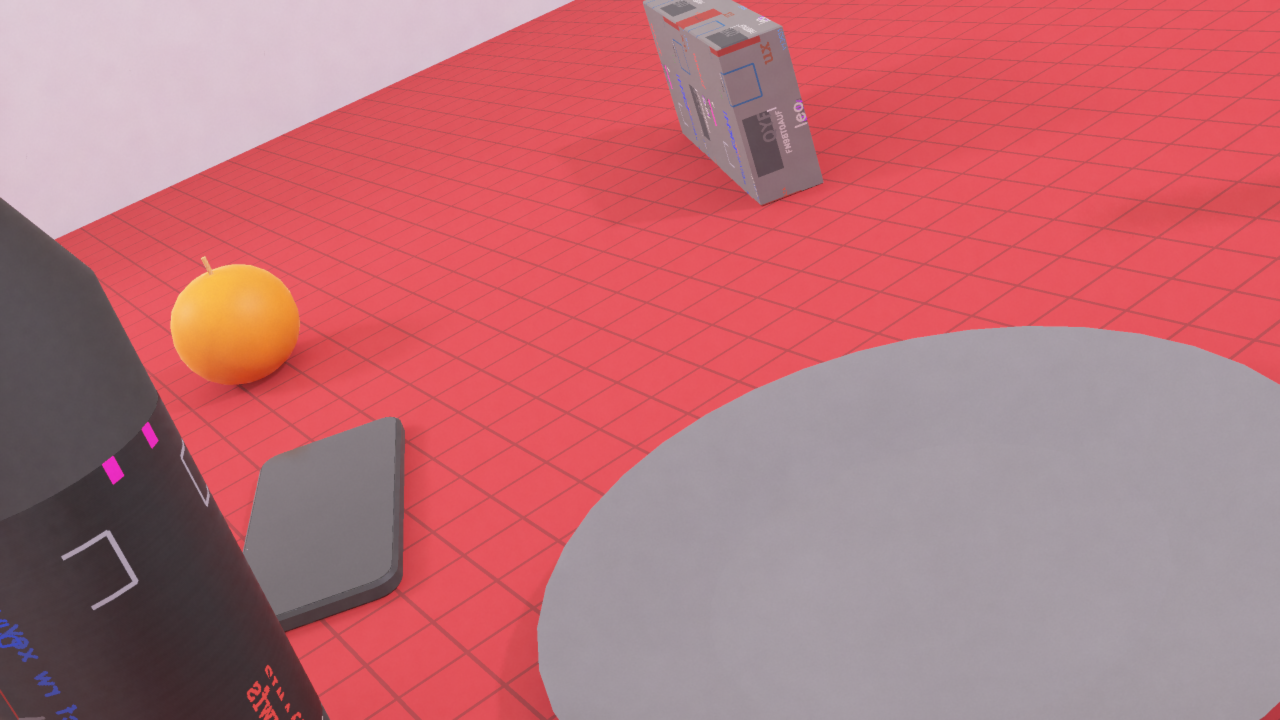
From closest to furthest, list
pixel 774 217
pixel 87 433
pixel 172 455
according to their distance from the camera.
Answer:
pixel 87 433 → pixel 172 455 → pixel 774 217

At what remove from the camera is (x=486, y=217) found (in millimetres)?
903

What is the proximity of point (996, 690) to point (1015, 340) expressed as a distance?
0.172 m

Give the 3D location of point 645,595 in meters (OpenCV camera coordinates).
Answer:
(0.002, 0.079, 0.466)

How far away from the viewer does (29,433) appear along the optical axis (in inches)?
12.86

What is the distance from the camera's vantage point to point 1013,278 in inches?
23.94

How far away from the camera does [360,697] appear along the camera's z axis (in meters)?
0.484

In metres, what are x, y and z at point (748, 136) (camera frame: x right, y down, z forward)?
(0.059, -0.121, 0.754)

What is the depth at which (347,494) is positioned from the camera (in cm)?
60.3

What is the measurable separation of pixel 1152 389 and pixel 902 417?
89mm

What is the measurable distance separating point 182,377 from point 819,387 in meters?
0.436

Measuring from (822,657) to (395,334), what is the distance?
1.352 ft

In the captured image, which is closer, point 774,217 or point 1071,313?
point 1071,313

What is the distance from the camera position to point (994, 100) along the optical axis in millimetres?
808

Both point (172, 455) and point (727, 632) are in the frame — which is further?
point (727, 632)

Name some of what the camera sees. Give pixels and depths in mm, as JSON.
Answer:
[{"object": "phone", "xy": [330, 523], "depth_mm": 584}, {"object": "plate", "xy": [941, 543], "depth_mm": 454}]

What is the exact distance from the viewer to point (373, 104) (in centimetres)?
129.5

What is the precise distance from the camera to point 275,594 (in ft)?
1.793
